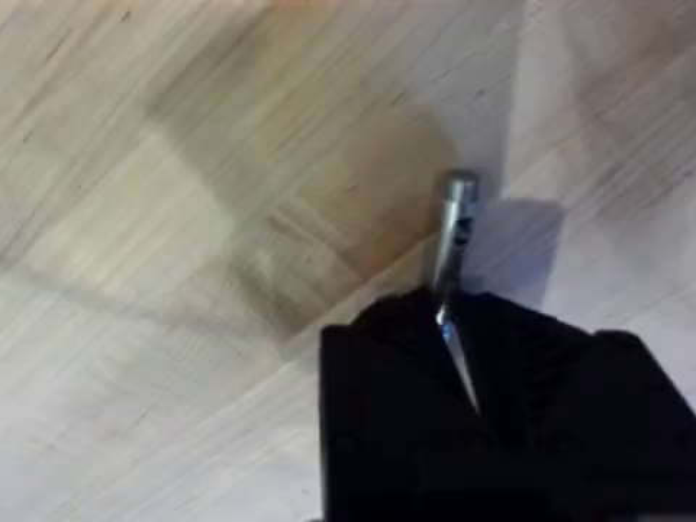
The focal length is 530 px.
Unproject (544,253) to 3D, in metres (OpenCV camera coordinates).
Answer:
(0.074, -0.003, 0.203)

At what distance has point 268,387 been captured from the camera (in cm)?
22.0

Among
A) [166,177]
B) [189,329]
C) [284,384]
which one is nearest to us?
[166,177]

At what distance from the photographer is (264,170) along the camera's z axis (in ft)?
0.565

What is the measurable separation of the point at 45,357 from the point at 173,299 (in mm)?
57

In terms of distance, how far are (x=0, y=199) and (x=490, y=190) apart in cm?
16.3

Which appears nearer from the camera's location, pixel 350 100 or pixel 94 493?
pixel 350 100

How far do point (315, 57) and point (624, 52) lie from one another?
0.315 feet

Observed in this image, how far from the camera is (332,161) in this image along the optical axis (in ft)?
0.571

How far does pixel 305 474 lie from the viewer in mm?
251

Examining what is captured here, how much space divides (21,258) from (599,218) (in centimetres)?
20.6

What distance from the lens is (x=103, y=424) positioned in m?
0.219

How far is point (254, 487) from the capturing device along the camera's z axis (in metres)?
0.252

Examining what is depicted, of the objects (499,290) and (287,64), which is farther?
(499,290)

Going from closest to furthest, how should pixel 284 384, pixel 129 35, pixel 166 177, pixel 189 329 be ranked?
pixel 129 35 < pixel 166 177 < pixel 189 329 < pixel 284 384

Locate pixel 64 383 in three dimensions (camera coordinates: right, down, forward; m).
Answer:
(-0.114, 0.049, 0.206)

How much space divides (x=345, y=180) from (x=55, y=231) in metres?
0.099

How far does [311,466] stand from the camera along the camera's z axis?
0.249m

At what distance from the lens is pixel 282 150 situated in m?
0.170

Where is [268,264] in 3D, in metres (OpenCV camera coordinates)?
(-0.029, 0.001, 0.190)

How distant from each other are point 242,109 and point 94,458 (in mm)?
171

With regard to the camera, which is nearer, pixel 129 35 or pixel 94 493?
pixel 129 35

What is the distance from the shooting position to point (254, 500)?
0.842 feet
